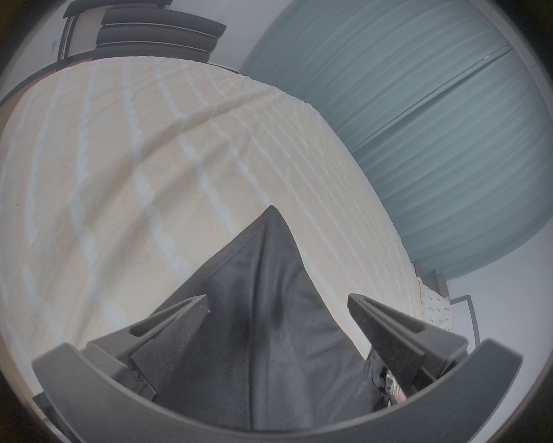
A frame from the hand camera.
**Question:** is the spot at (x=298, y=178) further away than 50 centimetres from cam
**Answer:** no

**Question:** What's the distance from my viewpoint to the spot at (x=259, y=142)?
**Answer:** 29.9 centimetres

**Question:** Where along the depth axis is the spot at (x=323, y=175), counting from the camera?
**Answer:** 43.1 centimetres

**Question:** i need the depth for the spot at (x=345, y=143)
**Answer:** 117.8 centimetres

